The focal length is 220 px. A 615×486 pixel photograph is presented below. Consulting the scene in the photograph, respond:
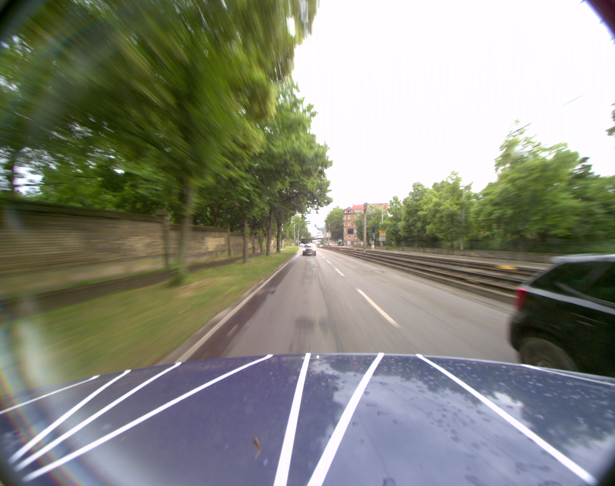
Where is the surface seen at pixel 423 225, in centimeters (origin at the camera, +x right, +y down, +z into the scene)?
(2099, -362, 3934)

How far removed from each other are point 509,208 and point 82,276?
2863cm

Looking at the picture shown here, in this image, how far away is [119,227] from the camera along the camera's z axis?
8.52 m

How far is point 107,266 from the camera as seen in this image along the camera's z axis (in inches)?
314

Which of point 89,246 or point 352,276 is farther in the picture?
point 352,276

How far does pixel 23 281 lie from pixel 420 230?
43635 millimetres

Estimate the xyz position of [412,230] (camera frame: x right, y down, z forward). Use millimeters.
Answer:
(19709, -2847, 41136)

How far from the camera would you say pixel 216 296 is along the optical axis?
5978 millimetres

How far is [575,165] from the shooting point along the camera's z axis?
19.2m

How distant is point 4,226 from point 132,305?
376cm

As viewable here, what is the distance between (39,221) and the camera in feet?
19.7

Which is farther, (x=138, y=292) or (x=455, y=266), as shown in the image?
(x=455, y=266)

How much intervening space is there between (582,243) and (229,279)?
29.7 m

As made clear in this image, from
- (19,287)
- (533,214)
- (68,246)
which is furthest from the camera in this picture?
(533,214)

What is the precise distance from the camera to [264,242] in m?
33.9

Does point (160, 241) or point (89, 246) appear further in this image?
point (160, 241)

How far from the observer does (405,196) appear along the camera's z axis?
41038 millimetres

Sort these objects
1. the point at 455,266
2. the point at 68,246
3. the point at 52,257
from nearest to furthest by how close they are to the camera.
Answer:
the point at 52,257 → the point at 68,246 → the point at 455,266

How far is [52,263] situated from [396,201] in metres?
53.0

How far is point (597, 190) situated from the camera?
1605cm

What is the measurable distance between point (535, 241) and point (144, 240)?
1414 inches

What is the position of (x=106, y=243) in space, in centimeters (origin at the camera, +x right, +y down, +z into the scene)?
(-746, -7, 798)

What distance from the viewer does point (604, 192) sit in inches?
614
